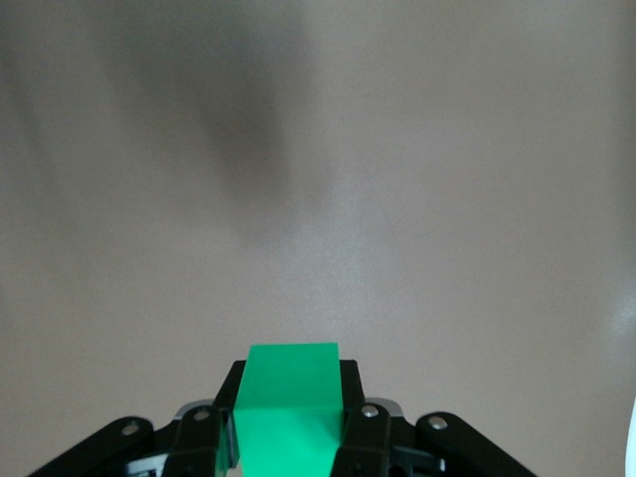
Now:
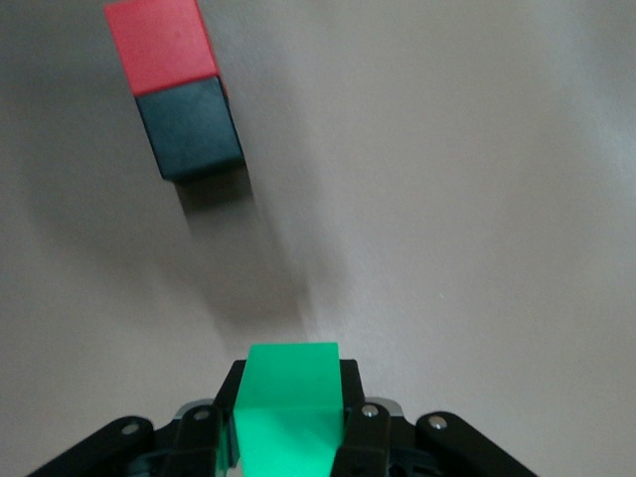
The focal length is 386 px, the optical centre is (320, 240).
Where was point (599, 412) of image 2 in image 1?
[494, 125]
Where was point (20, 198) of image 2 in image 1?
out of view
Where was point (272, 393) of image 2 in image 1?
moved
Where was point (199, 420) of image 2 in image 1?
on the gripper
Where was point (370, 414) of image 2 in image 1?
on the gripper
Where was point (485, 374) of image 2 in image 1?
[407, 70]
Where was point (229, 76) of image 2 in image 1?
out of view
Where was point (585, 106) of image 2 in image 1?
out of view
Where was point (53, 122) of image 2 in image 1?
out of view
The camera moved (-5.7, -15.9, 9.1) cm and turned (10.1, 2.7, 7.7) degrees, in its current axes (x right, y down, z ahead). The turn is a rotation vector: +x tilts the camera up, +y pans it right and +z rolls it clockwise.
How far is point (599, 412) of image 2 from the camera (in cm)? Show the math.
Same point in image 1: (494, 125)
Lens distortion: small
Corrected for the turn = (494, 125) rotated by (-10.1, -2.7, -7.7) degrees = (455, 178)
Parallax in y = 178 - 412 = -234 px
Pixels from centre = 178 - 240 = -62 px
Depth = (focal length × move down - pixels from centre × move ahead) / parallax = (386 × (-15.9) - (-62) × 9.1) / (-234) = (-6137.4 - (-564.2)) / (-234) = -5573.2 / (-234) = 23.8 cm
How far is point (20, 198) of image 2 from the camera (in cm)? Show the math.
Same point in image 1: out of view, so can't triangulate
Depth by eye ≈ 17.6 cm
